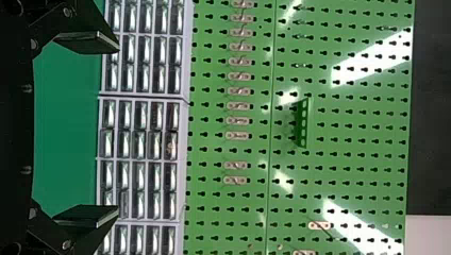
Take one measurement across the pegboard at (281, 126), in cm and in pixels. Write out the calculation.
Physical span ≈ 75.7 cm
Endpoints: (191, 123), (408, 131)
Apparent span = √((408 - 191)² + (131 - 123)²) = 217 px
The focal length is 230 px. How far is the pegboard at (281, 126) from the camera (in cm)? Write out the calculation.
Distance from the camera = focal length × physical span / apparent span = 230 × 75.7 / 217 = 80.2 cm
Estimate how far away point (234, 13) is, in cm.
77.6
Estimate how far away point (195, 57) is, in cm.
77.2
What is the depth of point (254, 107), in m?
0.778
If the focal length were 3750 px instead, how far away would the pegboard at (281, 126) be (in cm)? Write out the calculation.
Distance from the camera = focal length × physical span / apparent span = 3750 × 75.7 / 217 = 1308.2 cm
